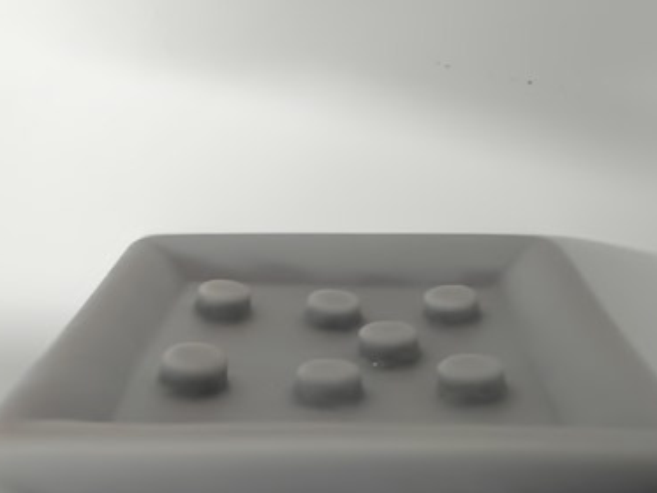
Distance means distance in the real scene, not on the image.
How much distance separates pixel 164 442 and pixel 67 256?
51mm

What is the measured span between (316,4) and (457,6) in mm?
17

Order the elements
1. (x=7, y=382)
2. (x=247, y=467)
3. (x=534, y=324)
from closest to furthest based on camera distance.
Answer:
1. (x=247, y=467)
2. (x=534, y=324)
3. (x=7, y=382)

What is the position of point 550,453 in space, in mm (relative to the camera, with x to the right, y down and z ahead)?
(18, 17, 71)

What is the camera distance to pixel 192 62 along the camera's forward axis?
10.9 centimetres

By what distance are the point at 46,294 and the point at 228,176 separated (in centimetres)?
2.9

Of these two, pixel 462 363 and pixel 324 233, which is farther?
pixel 324 233

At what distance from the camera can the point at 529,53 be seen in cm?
10.7

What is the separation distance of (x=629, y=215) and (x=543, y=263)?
13 millimetres

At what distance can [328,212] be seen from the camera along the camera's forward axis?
4.47 inches

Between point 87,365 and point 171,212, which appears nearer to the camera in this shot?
point 87,365

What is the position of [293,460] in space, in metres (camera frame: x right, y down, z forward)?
(-0.003, 0.017, 0.071)

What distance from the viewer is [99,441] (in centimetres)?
7.1

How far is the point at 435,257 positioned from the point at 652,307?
0.030 meters

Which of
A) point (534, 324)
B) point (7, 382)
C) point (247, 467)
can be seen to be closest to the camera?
point (247, 467)

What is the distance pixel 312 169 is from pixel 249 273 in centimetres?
1.5

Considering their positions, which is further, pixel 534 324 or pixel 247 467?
pixel 534 324

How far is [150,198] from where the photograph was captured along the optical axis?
0.114 metres

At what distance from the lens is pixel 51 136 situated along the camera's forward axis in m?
0.112

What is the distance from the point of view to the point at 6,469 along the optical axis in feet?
0.234

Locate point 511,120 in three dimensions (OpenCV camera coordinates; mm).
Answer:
(23, -16, 109)

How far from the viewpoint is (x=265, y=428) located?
73mm

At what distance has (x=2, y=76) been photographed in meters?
0.110
